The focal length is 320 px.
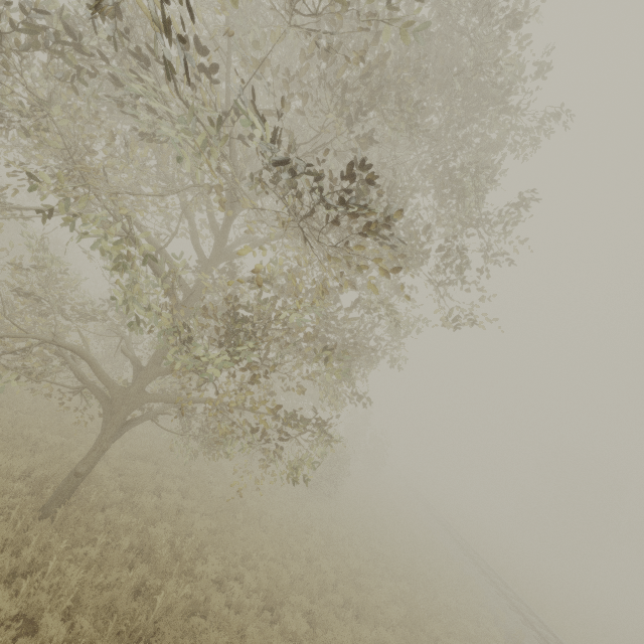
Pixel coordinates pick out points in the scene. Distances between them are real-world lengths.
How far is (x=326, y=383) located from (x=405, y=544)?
15644mm

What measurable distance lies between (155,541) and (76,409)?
4180mm

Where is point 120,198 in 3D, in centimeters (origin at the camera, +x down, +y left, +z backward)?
(-188, 308, -491)

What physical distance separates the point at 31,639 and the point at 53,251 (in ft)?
79.0

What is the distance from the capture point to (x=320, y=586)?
1084 centimetres

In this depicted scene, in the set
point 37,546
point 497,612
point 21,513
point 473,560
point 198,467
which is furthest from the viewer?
point 473,560

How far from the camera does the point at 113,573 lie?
698cm

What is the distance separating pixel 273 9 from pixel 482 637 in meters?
20.6

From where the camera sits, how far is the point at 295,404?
22391 millimetres

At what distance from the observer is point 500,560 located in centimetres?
2997

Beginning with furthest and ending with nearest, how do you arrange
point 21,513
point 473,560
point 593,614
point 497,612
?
point 593,614 > point 473,560 > point 497,612 > point 21,513

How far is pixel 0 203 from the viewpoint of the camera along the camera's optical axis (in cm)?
721

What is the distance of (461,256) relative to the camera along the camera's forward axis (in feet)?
21.5

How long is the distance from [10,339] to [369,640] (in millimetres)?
13603

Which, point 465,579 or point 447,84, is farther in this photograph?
point 465,579

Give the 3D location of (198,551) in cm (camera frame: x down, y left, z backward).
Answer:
(698, 374, -978)

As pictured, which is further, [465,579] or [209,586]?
[465,579]

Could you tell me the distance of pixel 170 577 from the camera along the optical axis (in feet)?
25.9

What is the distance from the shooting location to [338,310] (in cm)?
845

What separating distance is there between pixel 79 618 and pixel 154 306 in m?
5.73

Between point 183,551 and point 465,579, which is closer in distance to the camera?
point 183,551

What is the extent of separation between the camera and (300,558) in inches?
473
